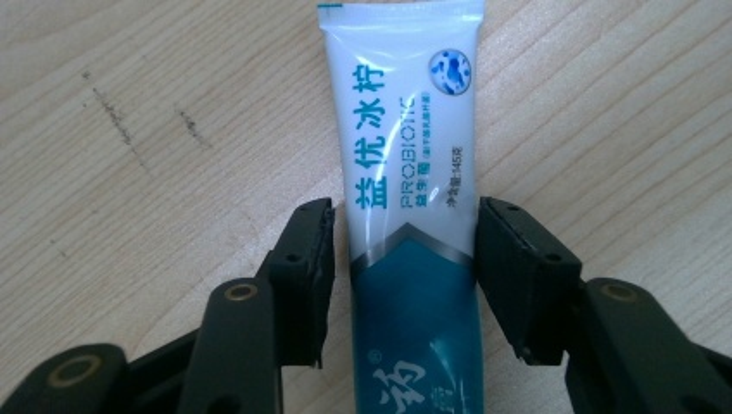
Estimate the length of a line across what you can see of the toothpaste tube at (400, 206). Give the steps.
Actual size ≈ 3.0 cm
Edge pixels: (346, 206), (475, 206)
Size in pixels = 475 − 346 = 129 px
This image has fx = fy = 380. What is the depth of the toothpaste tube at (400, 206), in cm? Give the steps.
Depth = focal length × actual size / size in pixels = 380 × 3.0 / 129 = 8.8 cm
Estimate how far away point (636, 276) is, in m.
0.107
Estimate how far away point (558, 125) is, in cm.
10.9
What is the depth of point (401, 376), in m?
0.083
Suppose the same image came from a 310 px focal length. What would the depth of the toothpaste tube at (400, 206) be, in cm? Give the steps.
Depth = focal length × actual size / size in pixels = 310 × 3.0 / 129 = 7.2 cm
